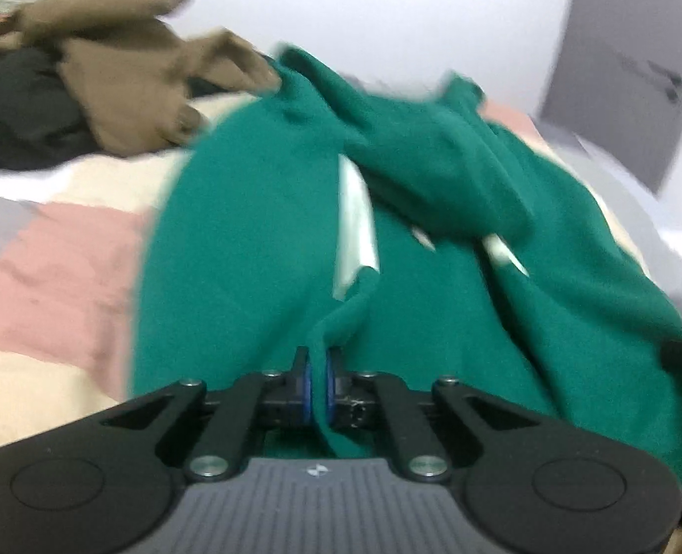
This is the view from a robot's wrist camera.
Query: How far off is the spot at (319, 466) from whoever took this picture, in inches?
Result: Its depth is about 2.6 in.
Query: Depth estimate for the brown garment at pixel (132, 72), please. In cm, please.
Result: Close to 39.3 cm.
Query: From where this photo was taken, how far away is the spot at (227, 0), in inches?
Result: Somewhere near 52.6 in.
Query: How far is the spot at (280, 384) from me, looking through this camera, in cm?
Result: I'd say 10.7 cm.
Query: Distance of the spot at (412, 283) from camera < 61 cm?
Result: yes
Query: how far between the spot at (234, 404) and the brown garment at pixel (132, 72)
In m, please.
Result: Straight line: 0.505 m.
